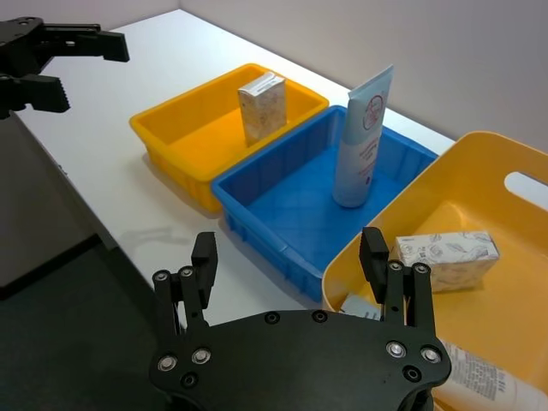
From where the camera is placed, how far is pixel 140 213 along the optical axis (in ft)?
1.543

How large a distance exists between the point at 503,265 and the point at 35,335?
4.008ft

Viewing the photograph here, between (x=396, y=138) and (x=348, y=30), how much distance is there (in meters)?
0.244

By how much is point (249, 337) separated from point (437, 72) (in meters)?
0.509

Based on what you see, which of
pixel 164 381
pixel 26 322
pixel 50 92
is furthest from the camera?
pixel 26 322

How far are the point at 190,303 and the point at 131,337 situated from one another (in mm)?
1019

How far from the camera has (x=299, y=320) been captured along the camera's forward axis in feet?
0.398

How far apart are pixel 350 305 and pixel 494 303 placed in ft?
0.581

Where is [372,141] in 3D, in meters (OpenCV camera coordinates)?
(0.106, -0.068, 0.368)

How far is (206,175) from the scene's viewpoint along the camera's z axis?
0.402 metres

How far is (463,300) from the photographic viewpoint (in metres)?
0.365

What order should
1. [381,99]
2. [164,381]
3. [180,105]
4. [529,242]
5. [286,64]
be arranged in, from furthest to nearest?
[286,64] → [180,105] → [529,242] → [381,99] → [164,381]

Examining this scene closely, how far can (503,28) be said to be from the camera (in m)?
0.398

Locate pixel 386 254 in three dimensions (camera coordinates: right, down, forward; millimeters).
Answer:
(52, 24, 158)

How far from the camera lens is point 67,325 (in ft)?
3.388

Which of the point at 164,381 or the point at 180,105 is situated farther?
the point at 180,105

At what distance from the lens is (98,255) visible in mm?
1180

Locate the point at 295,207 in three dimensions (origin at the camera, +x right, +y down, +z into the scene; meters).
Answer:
(0.027, 0.005, 0.452)

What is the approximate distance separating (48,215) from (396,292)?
46.76 inches

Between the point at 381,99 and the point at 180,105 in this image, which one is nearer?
the point at 381,99

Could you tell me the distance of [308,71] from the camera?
69.1 centimetres

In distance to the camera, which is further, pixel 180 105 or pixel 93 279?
pixel 93 279

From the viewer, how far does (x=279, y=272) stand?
40.6 cm
